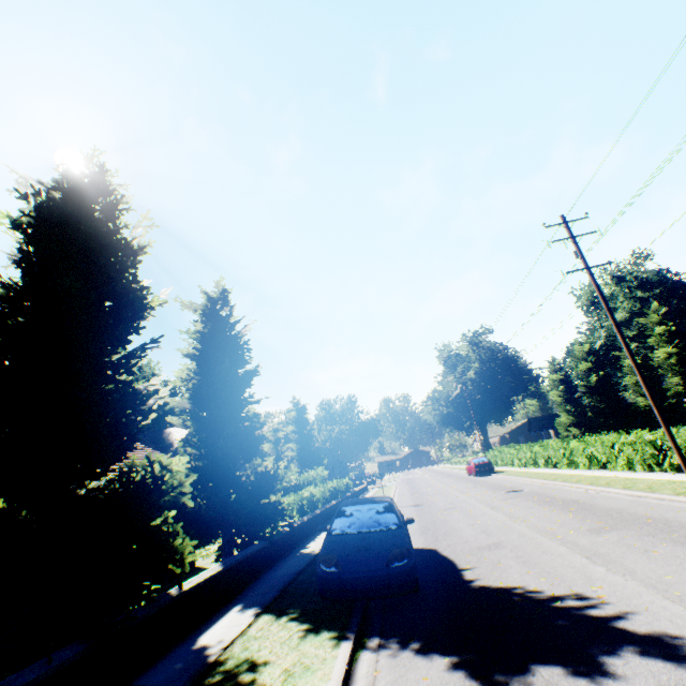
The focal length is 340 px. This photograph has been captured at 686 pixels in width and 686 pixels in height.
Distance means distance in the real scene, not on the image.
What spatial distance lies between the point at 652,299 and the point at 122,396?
242 feet

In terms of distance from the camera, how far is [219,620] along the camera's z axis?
679 centimetres

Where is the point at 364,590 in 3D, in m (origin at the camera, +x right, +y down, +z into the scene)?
(0.39, 4.37, 6.06)

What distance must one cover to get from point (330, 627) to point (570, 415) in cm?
4772

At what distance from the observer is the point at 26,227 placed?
7242 mm

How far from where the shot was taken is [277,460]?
7275cm

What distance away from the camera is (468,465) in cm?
3353

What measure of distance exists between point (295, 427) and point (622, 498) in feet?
163

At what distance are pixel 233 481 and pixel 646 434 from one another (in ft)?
59.4

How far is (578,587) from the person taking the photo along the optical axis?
18.3 feet

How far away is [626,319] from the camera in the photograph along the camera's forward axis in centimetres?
5138

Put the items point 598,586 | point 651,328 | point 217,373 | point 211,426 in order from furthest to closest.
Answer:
point 651,328
point 217,373
point 211,426
point 598,586

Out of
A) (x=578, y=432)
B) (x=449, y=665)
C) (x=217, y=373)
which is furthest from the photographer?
(x=578, y=432)

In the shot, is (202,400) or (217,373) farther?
(217,373)

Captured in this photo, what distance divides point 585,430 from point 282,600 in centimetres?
4693

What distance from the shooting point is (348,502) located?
8.77 m

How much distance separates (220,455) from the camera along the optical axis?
11.6 meters

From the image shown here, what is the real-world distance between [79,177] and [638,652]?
500 inches

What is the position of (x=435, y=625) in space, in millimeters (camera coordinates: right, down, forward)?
(1409, 4291, 5211)

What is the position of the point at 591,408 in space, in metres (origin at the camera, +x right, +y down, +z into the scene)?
(31.76, 8.44, 43.91)

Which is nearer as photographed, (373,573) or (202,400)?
(373,573)

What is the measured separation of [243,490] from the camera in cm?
1092

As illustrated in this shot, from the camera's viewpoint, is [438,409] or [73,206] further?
[438,409]
